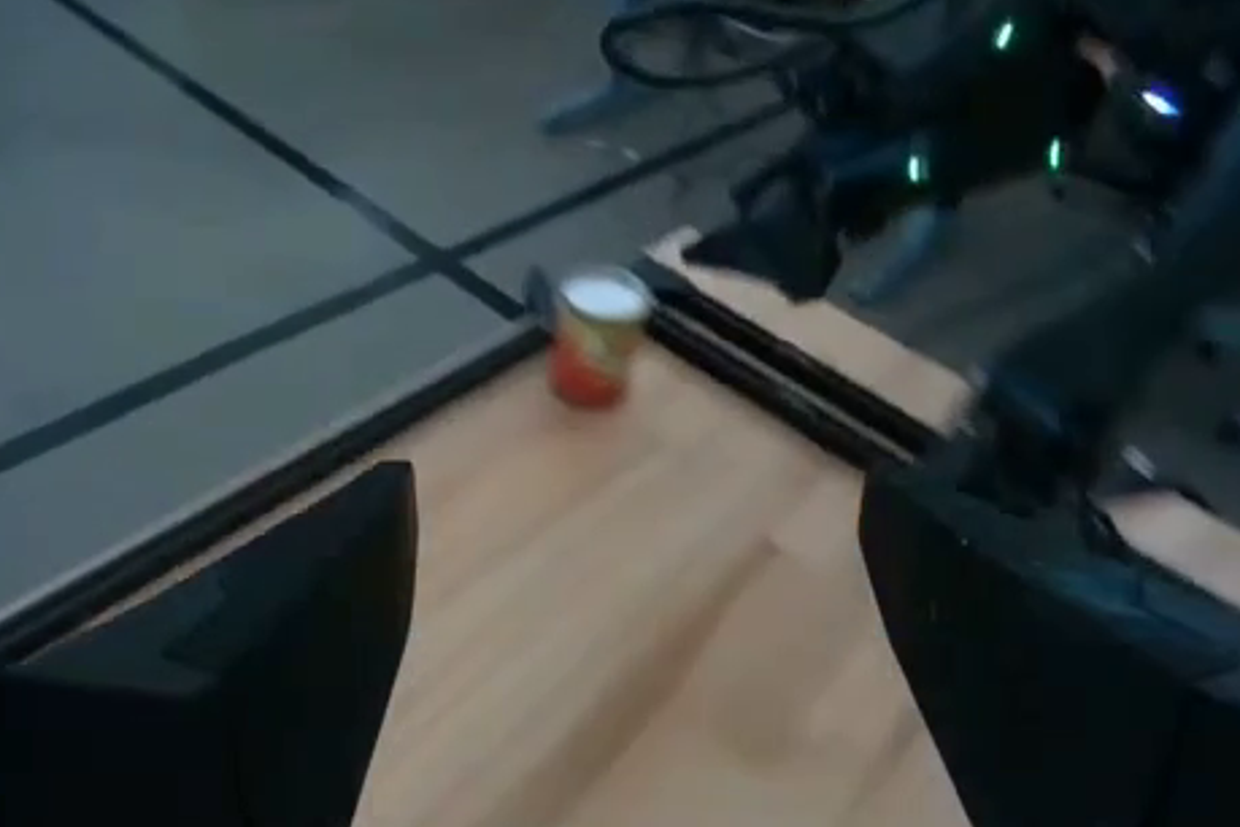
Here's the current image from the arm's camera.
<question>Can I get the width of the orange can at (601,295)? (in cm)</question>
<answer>The orange can at (601,295): about 6.8 centimeters.</answer>
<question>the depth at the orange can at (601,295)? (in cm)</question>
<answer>I'd say 68.5 centimeters.</answer>
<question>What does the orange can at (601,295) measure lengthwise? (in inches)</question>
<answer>It measures roughly 4.4 inches.</answer>
